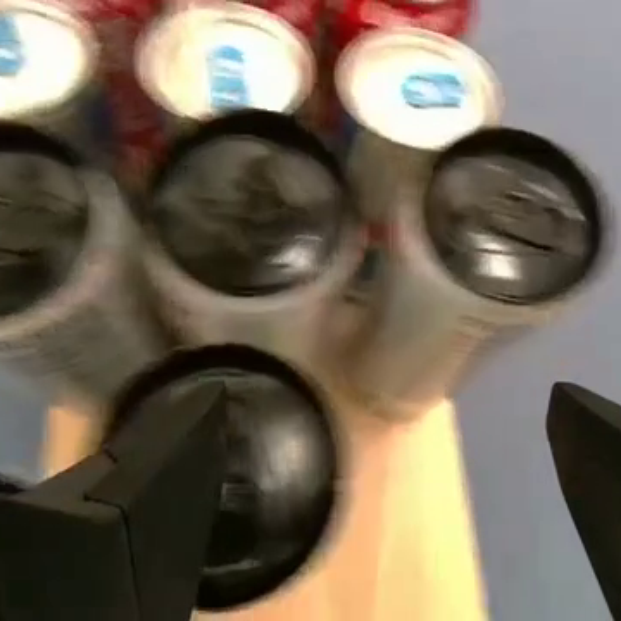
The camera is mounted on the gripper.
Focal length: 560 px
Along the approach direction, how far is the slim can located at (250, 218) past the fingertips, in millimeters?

About 47 mm along the axis.

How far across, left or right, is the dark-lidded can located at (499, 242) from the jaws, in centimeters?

3.1 cm to the right, approximately.

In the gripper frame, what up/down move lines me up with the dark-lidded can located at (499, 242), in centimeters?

It's 2.0 cm up.

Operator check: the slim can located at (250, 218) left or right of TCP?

Should be left.

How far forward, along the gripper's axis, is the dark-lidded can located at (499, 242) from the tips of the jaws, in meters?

0.053 m or so.

